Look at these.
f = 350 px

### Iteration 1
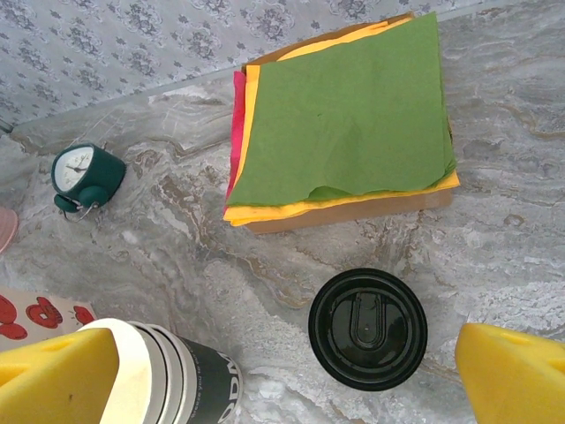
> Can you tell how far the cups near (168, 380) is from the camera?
21.5 cm
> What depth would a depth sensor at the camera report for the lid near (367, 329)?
27.8 cm
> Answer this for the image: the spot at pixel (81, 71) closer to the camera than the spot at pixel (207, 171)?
No
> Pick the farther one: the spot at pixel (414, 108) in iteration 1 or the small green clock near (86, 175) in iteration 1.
The small green clock near (86, 175) in iteration 1

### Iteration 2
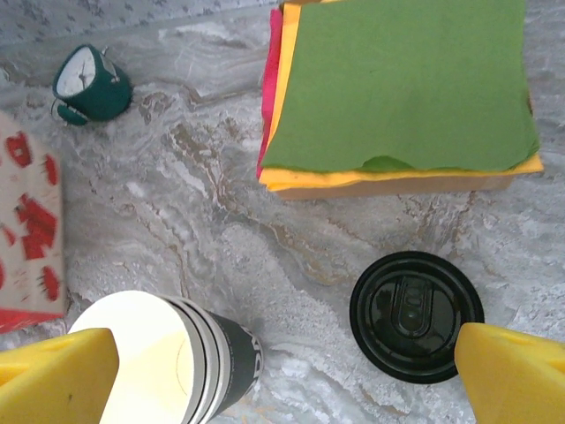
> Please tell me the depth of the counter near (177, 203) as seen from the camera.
38.7 cm

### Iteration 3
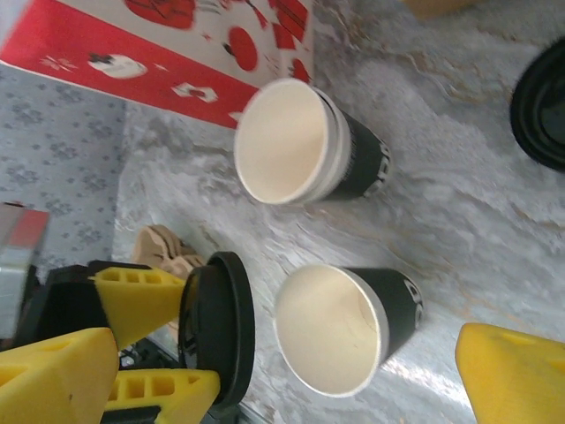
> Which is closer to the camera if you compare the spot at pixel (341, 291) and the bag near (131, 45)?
The bag near (131, 45)
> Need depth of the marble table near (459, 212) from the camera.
27.9 cm
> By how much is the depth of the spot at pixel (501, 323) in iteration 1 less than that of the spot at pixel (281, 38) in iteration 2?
8.6 cm
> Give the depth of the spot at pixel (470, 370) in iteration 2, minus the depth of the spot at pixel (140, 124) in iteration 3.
-58.9 cm

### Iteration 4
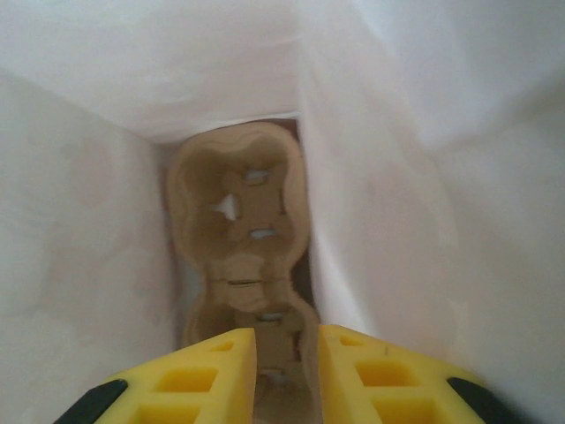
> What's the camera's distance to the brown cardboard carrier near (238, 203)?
28.6 cm
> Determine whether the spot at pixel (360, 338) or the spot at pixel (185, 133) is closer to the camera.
The spot at pixel (360, 338)
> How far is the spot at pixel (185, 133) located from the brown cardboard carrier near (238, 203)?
7.0 cm
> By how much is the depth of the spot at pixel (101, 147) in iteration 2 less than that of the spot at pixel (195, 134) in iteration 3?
9.0 cm
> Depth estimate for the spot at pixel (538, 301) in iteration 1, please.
26.5 cm
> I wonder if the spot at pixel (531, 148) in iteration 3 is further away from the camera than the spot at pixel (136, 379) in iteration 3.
Yes
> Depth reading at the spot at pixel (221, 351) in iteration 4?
7.6 cm
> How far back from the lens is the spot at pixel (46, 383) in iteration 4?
14.7 cm
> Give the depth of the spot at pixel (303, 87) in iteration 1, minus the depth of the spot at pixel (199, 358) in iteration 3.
20.3 cm
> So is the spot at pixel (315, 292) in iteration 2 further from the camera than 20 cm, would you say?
Yes
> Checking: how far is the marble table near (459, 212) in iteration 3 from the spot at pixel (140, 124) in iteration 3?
60.8 cm
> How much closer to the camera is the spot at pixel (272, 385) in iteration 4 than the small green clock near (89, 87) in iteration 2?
14.2 cm
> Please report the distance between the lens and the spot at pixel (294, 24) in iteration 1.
47.3 cm
